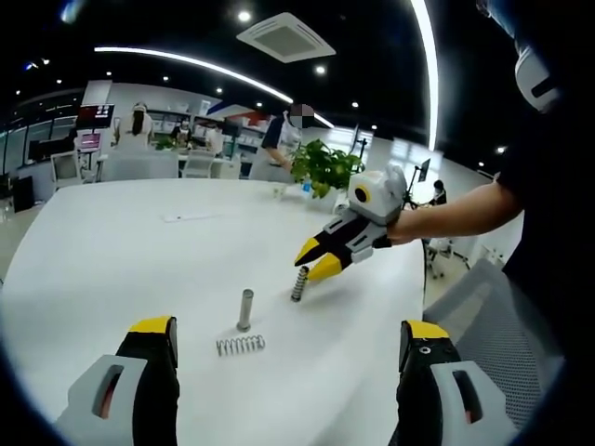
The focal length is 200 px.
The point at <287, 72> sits 3.12 meters from the camera.
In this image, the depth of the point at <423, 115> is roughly 2.86 meters.
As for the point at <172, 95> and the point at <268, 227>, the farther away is the point at <172, 95>.
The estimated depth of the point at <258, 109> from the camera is 4.86 meters.
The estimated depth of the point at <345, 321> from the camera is 0.26 meters.
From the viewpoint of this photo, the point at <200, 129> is 4.07 meters away.
